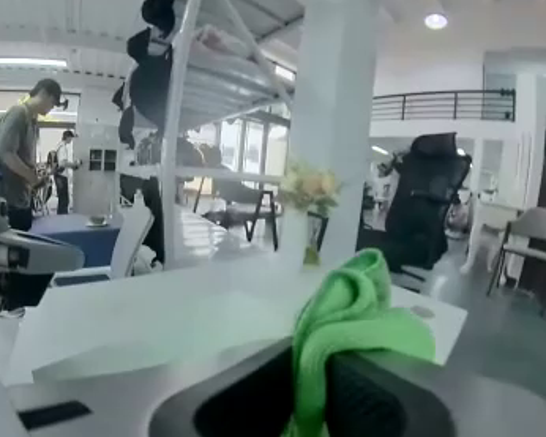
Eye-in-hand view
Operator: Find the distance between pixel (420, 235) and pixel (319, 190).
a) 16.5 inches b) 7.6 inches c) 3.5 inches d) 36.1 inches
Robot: d
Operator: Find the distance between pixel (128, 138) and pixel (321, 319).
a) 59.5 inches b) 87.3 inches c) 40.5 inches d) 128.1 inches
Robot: a
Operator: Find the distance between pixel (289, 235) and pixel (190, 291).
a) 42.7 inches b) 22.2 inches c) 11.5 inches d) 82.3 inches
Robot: c
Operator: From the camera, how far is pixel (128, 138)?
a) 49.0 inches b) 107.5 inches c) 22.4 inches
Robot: a
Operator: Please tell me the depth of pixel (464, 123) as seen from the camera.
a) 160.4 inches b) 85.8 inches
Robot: a
